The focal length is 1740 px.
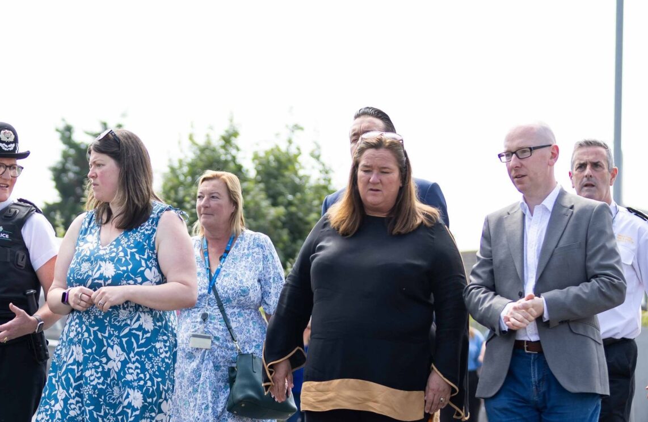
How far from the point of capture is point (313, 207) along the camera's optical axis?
48.4 meters

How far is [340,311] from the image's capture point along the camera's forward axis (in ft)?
23.2

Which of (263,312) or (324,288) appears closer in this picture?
(324,288)

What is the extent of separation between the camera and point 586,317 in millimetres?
7034

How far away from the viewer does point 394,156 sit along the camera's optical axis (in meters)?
7.16

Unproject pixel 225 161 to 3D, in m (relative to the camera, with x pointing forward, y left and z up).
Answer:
(51.01, 2.88, 1.44)

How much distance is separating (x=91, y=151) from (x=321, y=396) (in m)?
1.52

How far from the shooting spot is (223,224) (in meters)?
8.99

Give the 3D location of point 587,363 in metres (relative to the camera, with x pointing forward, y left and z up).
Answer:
(7.05, -1.06, -0.61)

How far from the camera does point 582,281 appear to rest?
7.12 meters

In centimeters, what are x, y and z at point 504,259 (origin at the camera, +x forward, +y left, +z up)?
(728, -75, -20)

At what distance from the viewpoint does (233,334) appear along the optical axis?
8.90 meters

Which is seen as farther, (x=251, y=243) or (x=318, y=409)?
(x=251, y=243)

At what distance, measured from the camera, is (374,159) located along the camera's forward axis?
7149 millimetres

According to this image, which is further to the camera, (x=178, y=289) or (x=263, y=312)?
(x=263, y=312)

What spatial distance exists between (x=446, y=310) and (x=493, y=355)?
286 millimetres

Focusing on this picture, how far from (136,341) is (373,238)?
115cm

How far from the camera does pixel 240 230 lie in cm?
920

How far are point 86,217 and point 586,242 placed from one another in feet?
7.14

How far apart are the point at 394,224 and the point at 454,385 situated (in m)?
0.71

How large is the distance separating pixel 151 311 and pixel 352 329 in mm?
1001
